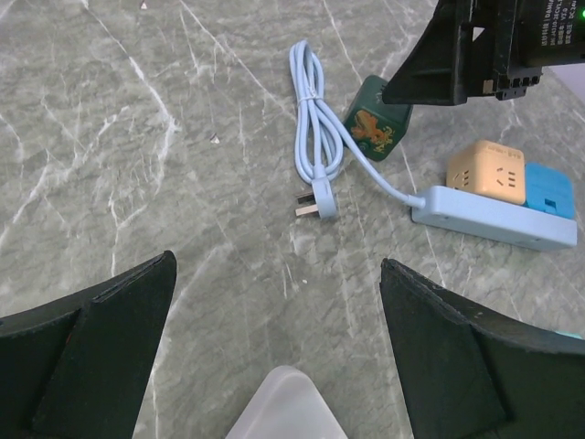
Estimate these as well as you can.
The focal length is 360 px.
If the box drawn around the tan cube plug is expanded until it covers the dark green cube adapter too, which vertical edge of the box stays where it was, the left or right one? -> right
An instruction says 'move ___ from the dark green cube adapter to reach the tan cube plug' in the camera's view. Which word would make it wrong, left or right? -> left
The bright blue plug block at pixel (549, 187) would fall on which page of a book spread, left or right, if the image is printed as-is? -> right
